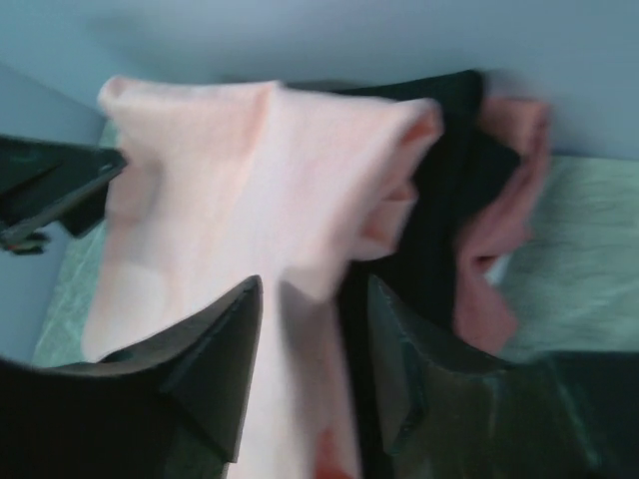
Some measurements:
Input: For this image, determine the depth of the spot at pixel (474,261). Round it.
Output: 18 centimeters.
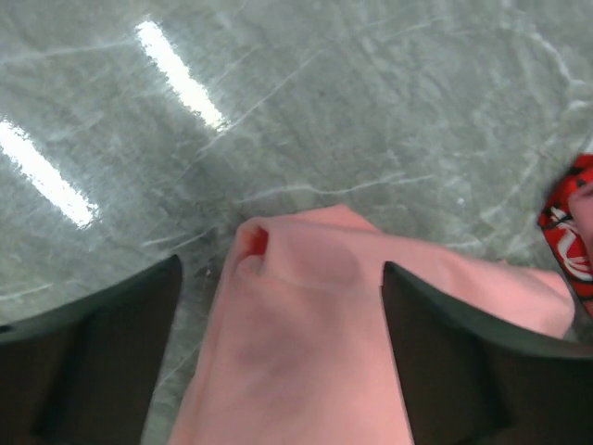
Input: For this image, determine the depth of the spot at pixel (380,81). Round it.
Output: 22 centimeters.
